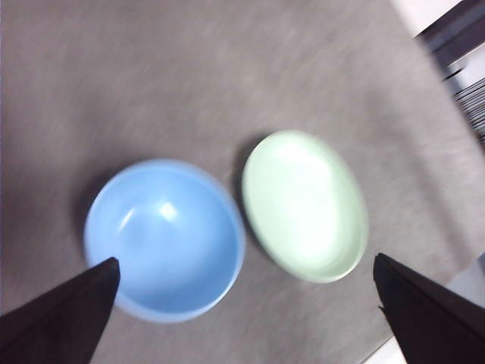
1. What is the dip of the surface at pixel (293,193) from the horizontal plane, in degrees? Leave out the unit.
2
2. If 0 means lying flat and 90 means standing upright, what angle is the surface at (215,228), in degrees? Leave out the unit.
59
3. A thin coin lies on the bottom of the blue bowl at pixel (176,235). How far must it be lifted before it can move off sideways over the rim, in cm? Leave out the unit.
4.4
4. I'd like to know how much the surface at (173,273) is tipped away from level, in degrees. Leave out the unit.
33
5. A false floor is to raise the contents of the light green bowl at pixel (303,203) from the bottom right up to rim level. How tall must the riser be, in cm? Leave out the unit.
2.2
